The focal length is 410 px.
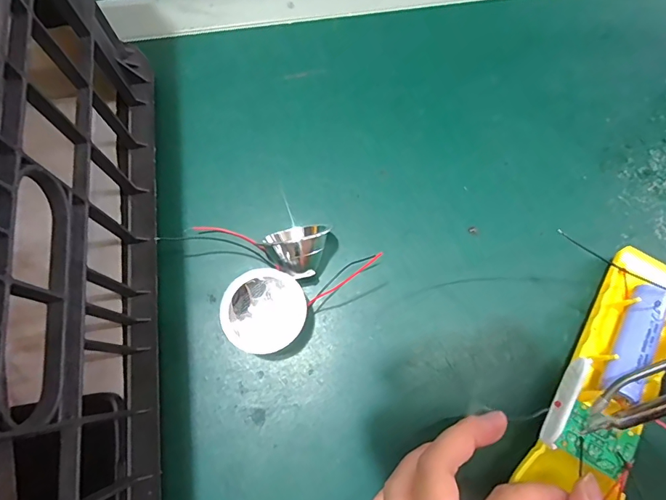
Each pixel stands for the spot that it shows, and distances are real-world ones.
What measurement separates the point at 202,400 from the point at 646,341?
23.9 centimetres

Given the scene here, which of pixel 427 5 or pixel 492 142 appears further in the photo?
pixel 427 5

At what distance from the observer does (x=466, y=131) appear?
11.19 inches

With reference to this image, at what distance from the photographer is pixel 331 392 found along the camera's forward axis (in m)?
0.237

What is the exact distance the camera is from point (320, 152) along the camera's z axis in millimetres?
284

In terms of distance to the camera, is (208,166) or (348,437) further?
(208,166)

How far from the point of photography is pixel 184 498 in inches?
8.62

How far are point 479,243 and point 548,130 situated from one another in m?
0.098

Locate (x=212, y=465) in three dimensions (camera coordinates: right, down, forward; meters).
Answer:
(-0.064, 0.115, 0.223)

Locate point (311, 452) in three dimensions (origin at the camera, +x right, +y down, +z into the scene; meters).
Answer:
(-0.012, 0.110, 0.226)

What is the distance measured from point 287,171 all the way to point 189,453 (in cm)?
17.7

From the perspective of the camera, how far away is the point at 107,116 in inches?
9.43

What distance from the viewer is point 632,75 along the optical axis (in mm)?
298

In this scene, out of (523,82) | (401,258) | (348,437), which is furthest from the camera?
(523,82)

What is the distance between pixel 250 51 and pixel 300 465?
0.900ft

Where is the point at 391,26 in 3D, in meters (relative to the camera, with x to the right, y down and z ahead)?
(0.043, -0.165, 0.305)

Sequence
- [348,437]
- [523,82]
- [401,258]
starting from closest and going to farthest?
[348,437] < [401,258] < [523,82]

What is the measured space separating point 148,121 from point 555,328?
11.39 inches

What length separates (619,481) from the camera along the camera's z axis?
0.645 ft

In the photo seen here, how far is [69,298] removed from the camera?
0.173 m

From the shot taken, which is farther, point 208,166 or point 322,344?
point 208,166

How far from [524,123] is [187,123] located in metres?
0.232

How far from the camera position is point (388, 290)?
0.253 metres
